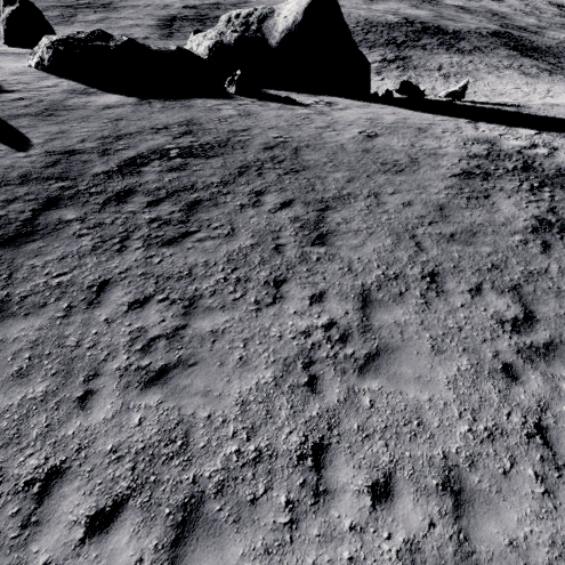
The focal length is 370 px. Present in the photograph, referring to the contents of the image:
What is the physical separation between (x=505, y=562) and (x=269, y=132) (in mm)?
15060

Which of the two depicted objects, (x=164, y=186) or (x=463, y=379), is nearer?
(x=463, y=379)

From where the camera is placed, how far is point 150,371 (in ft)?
22.4

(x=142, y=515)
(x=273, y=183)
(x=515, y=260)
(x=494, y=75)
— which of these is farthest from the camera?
(x=494, y=75)

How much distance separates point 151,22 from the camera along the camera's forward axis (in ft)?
173

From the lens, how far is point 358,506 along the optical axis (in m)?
5.68

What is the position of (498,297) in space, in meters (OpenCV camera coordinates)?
(5.34, 0.35, 9.60)

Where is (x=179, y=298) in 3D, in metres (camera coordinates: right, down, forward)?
(-2.37, 0.36, 8.22)

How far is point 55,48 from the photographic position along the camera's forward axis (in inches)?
736

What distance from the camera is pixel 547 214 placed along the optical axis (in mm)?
13106

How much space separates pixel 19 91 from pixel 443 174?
1903 cm

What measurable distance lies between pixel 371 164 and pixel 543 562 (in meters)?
12.4

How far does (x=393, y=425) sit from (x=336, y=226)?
6060 millimetres

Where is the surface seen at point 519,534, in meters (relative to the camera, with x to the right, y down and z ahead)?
(3.40, 3.64, 5.72)

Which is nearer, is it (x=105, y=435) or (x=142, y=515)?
(x=142, y=515)

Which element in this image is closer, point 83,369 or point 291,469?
point 291,469

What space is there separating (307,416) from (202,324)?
2.85 meters

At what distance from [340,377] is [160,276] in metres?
4.72

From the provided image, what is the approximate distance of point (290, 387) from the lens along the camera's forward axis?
6.98 m

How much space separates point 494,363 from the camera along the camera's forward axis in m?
8.04

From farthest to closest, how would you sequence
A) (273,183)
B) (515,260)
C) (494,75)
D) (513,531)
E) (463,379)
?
(494,75) → (273,183) → (515,260) → (463,379) → (513,531)

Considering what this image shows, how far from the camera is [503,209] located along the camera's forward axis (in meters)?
13.0

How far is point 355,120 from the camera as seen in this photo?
18.5m
